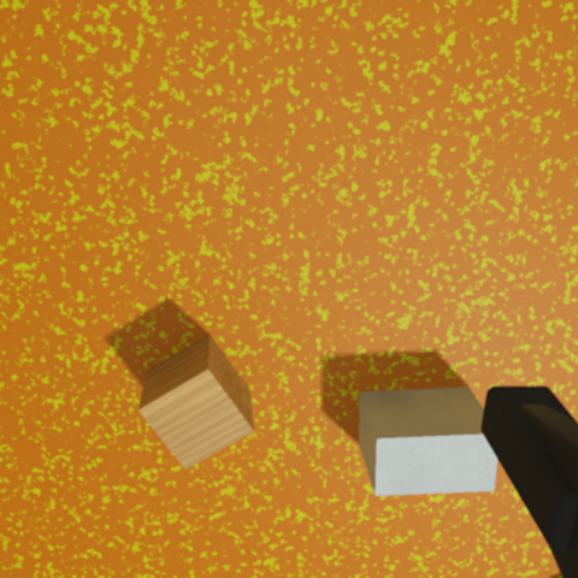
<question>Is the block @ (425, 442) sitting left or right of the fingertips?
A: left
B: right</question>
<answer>B</answer>
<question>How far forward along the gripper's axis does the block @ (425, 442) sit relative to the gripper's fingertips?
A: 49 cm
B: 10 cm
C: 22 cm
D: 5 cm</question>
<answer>B</answer>
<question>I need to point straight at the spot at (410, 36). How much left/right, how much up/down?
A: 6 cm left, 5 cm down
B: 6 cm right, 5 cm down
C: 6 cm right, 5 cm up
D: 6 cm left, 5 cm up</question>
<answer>C</answer>
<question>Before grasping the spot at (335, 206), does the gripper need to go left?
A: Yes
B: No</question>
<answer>B</answer>
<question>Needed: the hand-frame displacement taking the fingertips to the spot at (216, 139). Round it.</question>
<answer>0 cm left, 2 cm up, 14 cm forward.</answer>
